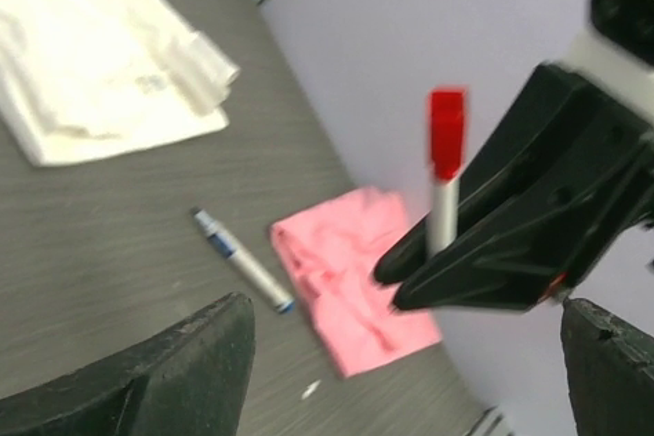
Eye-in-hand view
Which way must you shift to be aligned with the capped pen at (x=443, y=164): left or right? Right!
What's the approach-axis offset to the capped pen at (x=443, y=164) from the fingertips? 0.061 m along the approach axis.
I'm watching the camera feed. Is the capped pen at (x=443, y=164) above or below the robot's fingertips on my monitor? The capped pen at (x=443, y=164) appears above the robot's fingertips in the image.
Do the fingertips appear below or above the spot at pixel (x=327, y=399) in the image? In the image, the fingertips are above the spot at pixel (x=327, y=399).
